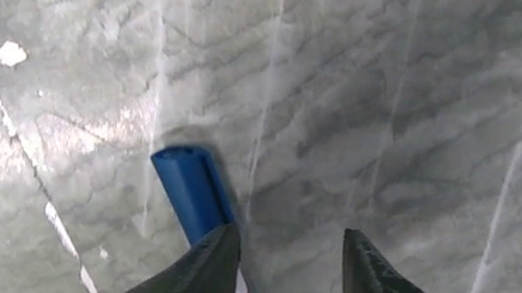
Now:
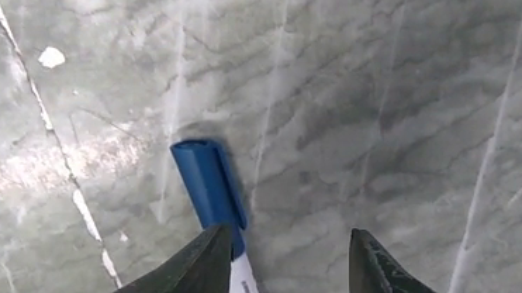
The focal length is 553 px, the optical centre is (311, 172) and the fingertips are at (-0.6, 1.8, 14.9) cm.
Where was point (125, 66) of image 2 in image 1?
[97, 64]
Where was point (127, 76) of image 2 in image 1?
[99, 75]
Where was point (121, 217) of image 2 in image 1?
[100, 232]
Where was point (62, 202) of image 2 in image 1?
[33, 215]
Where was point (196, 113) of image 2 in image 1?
[180, 116]
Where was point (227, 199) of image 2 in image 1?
[217, 212]
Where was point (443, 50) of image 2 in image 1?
[467, 42]
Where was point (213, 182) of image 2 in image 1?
[200, 195]
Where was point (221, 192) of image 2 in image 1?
[210, 205]
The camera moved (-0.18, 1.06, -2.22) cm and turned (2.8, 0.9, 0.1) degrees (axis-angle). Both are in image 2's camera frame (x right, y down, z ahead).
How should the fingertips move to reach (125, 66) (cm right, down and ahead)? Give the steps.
In image 1: (97, 64)
Lens distortion: small
Corrected for the turn = (97, 64) rotated by (-2.8, -0.9, -0.1) degrees = (89, 92)
Parallax in x = 89 - 125 = -36 px
Pixels from centre = 89 - 311 = -222 px
Depth = (focal length * move right - pixels from centre * move ahead) / parallax = (553 * (-0.18) - (-222) * (-2.22)) / (-36) = (-99.54 - 492.84) / (-36) = -592.38 / (-36) = 16.5 cm
Right of the camera = (x - centre x) * depth / focal length = (125 - 311) * 16.5 / 553 = -5.5 cm
Down from the camera = (y - centre y) * depth / focal length = (66 - 172) * 16.5 / 553 = -3.2 cm
From the fingertips = (right, down, depth) - fingertips = (-5.5, -3.2, 16.5) - (-0.6, 1.8, 14.9) = (-4.9, -5.0, 1.6) cm
Between the fingers? no
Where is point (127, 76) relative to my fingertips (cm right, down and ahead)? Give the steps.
In image 1: (99, 75)
Lens distortion: small
Corrected for the turn = (99, 75) rotated by (-2.8, -0.9, -0.1) degrees = (90, 103)
Parallax in x = 90 - 127 = -37 px
Pixels from centre = 90 - 311 = -221 px
Depth = (focal length * move right - pixels from centre * move ahead) / parallax = (553 * (-0.18) - (-221) * (-2.22)) / (-37) = (-99.54 - 490.62) / (-37) = -590.16 / (-37) = 16.0 cm
Right of the camera = (x - centre x) * depth / focal length = (127 - 311) * 16.0 / 553 = -5.3 cm
Down from the camera = (y - centre y) * depth / focal length = (76 - 172) * 16.0 / 553 = -2.8 cm
From the fingertips = (right, down, depth) - fingertips = (-5.3, -2.8, 16.0) - (-0.6, 1.8, 14.9) = (-4.7, -4.6, 1.1) cm
Between the fingers? no
